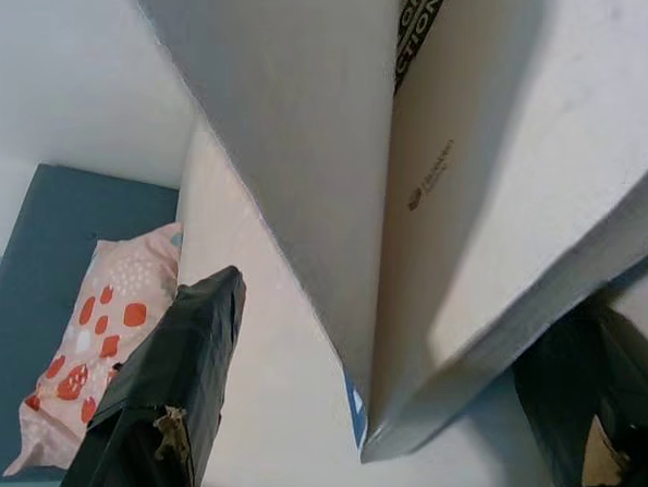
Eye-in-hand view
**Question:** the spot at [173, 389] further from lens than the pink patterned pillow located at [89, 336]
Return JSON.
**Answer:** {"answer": false}

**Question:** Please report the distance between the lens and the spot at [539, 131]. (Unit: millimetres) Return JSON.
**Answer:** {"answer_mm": 65}

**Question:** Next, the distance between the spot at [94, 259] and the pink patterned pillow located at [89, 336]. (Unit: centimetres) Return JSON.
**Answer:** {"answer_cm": 23.7}

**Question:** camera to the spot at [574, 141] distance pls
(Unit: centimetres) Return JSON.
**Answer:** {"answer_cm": 6.0}

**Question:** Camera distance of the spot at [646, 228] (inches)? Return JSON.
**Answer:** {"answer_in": 2.3}

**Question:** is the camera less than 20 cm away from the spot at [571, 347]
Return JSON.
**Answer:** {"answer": true}

